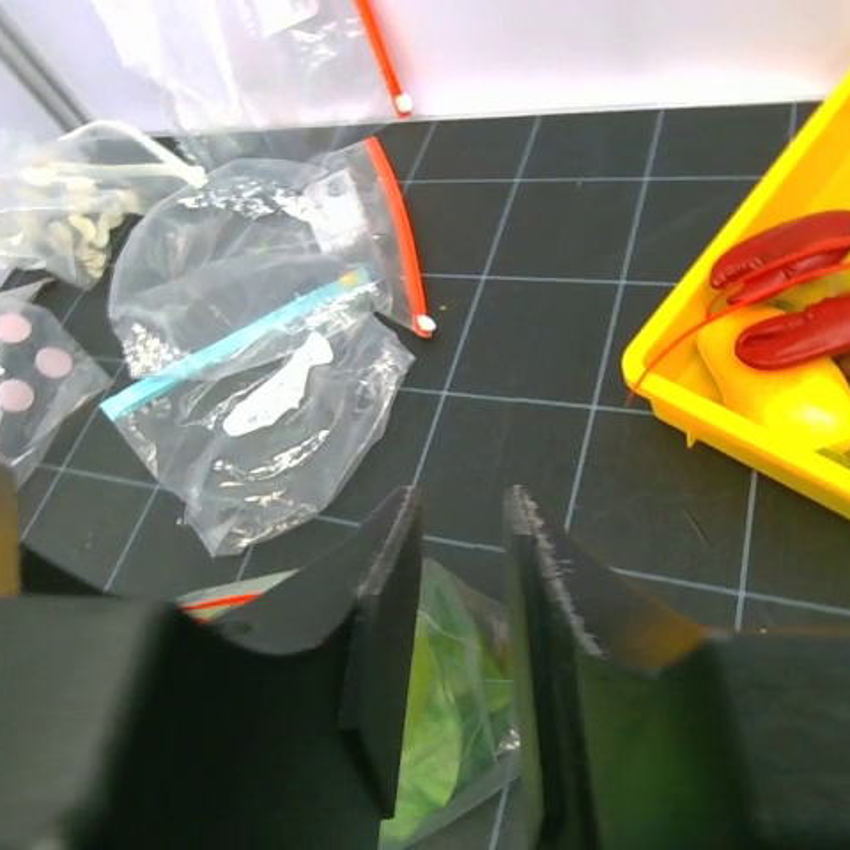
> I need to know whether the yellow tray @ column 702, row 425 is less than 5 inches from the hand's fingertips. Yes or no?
No
